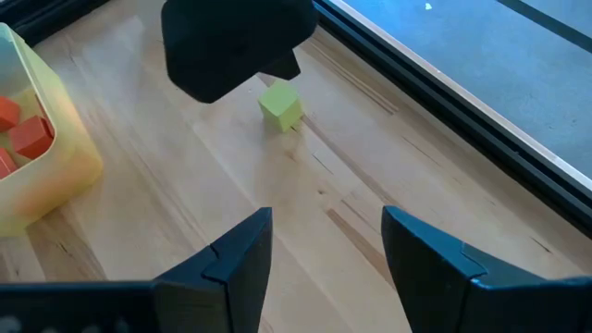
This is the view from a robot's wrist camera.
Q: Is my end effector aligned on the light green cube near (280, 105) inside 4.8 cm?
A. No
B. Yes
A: B.
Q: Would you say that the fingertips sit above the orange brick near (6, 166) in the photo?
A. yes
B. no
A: B.
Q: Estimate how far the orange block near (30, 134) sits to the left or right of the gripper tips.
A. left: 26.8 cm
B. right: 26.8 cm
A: A.
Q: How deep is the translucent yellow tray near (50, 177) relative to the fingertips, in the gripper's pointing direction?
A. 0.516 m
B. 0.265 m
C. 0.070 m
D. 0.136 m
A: D.
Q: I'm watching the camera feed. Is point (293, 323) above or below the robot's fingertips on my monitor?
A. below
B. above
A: A.
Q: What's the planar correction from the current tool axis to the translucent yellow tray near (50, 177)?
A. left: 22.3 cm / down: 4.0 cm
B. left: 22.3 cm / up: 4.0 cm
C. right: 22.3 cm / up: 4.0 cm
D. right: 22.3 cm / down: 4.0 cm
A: A.
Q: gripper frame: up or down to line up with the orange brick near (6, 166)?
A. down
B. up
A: A.
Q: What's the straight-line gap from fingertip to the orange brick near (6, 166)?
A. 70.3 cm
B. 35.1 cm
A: B.
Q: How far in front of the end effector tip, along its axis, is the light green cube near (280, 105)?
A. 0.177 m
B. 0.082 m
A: A.
